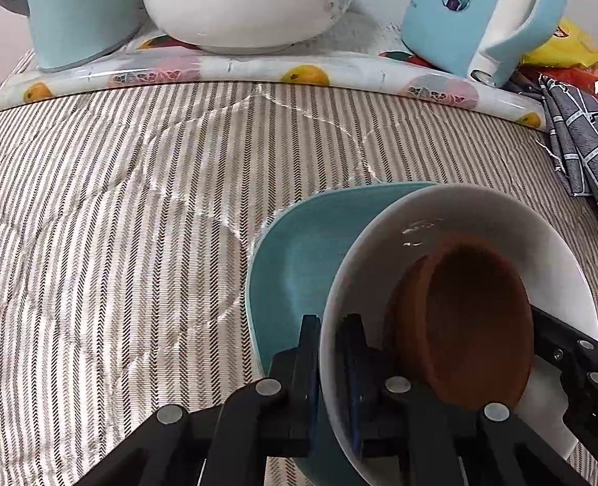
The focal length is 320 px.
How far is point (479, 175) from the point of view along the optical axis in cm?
22.9

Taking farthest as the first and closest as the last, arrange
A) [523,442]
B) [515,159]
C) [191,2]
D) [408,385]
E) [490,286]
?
[515,159] > [191,2] > [490,286] > [408,385] > [523,442]

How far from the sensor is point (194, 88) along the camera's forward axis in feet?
0.744

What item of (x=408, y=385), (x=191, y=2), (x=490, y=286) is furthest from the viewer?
(x=191, y=2)

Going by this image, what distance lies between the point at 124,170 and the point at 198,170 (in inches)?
2.09

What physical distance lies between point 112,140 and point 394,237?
205 mm

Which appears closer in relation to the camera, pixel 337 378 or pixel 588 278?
pixel 337 378

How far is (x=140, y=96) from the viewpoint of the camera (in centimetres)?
21.7

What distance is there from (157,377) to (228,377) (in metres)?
0.037

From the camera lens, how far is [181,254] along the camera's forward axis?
0.168m

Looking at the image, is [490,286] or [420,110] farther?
[420,110]

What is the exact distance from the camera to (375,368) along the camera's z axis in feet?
0.274

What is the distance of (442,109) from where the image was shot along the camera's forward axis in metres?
0.261

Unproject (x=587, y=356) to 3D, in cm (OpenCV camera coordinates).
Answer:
(10.4, 4.3, 7.6)

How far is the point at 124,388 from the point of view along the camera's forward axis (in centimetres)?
13.2

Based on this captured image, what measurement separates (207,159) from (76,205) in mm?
96

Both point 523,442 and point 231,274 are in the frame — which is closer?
point 523,442

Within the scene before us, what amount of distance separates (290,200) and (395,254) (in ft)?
0.297

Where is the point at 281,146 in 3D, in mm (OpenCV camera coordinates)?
(-13, -65, 210)

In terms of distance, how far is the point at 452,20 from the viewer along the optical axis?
0.234 meters

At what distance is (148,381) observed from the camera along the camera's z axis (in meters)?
0.136

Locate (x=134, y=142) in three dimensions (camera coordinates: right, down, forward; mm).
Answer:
(-118, -70, 198)

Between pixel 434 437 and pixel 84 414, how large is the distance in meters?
0.164
